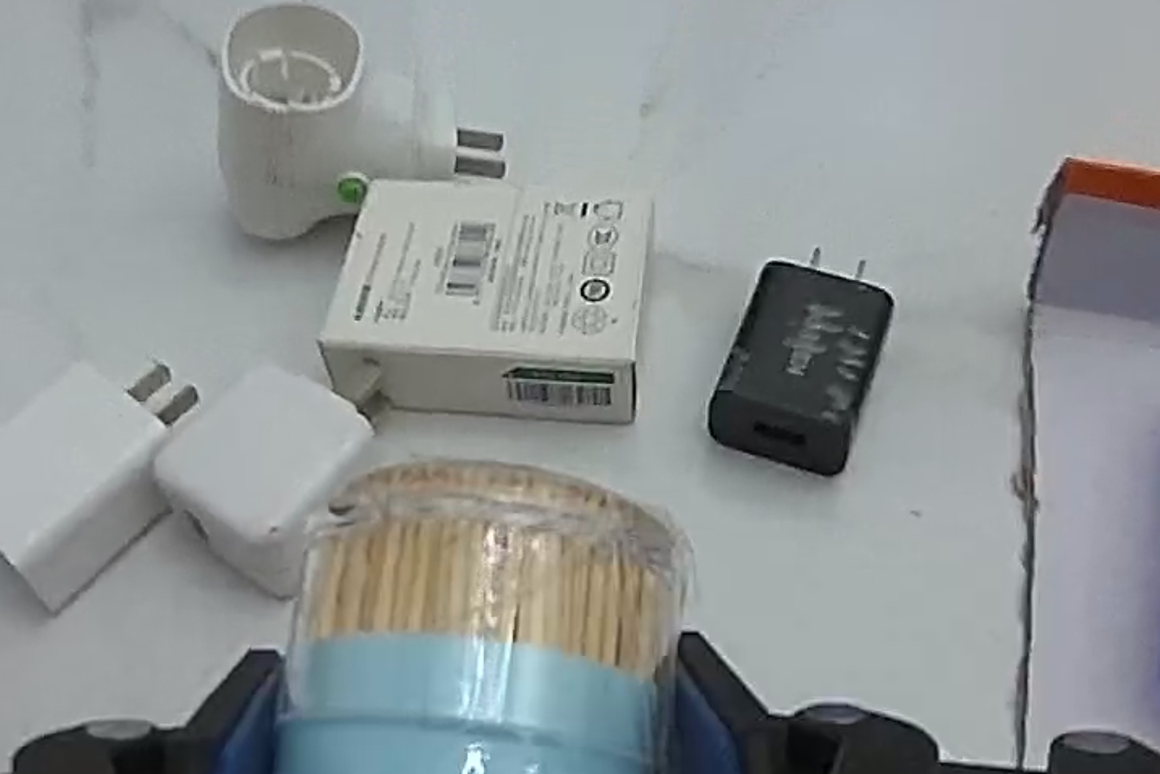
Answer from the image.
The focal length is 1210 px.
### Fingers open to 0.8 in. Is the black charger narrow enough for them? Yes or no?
no

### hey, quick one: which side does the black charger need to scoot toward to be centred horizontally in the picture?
left

